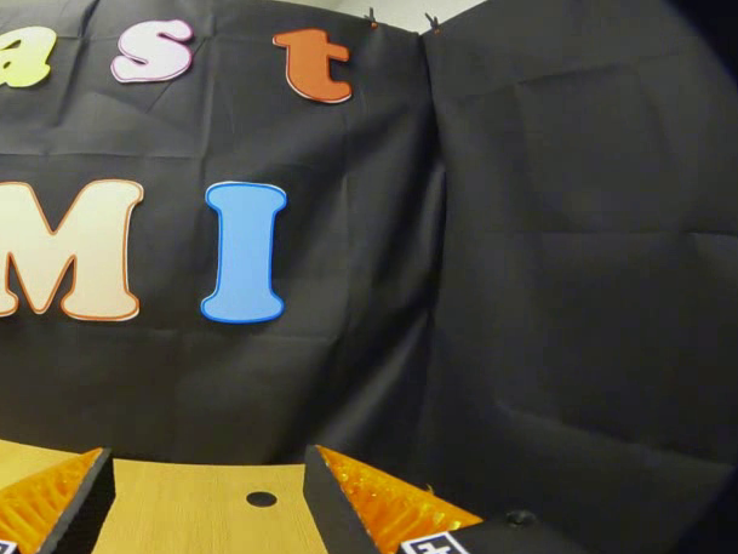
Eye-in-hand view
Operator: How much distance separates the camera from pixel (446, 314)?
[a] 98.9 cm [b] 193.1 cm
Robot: a
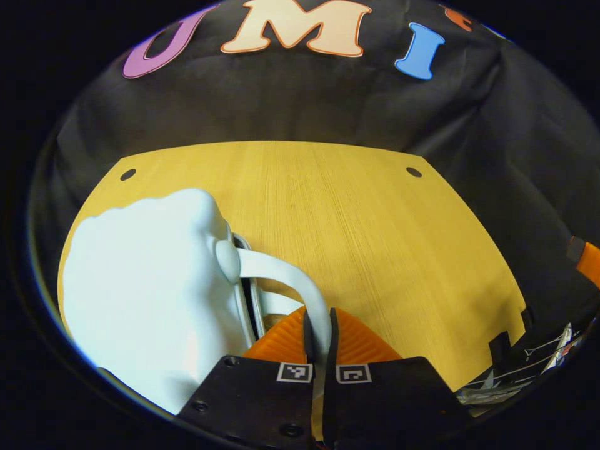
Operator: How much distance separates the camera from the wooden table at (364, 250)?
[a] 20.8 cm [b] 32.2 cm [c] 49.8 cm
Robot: b
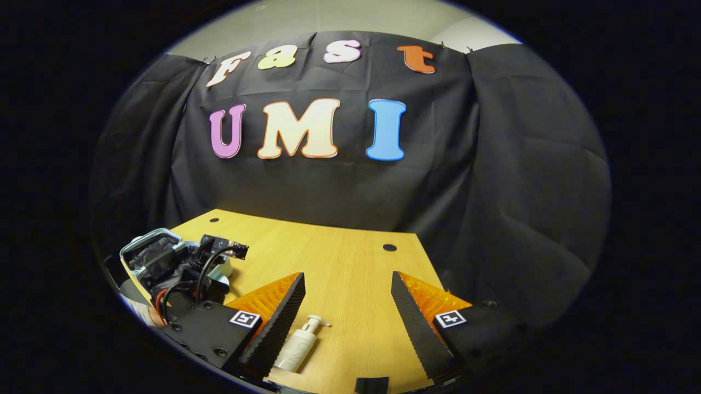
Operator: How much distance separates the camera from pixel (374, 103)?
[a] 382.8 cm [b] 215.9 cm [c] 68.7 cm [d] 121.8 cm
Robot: c
